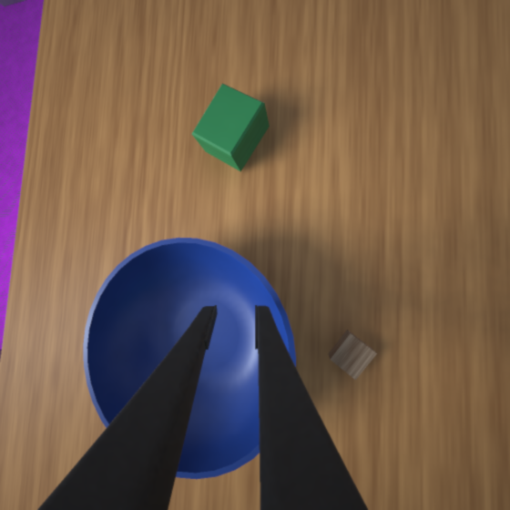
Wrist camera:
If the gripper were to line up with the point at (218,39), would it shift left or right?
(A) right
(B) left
(B)

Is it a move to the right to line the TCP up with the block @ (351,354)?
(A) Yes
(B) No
(A)

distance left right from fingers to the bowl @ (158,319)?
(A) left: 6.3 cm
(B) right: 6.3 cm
(A)

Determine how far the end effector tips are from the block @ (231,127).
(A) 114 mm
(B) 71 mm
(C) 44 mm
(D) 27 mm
(A)

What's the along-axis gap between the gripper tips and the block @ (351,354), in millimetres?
7 mm

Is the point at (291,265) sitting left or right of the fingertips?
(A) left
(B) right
(B)

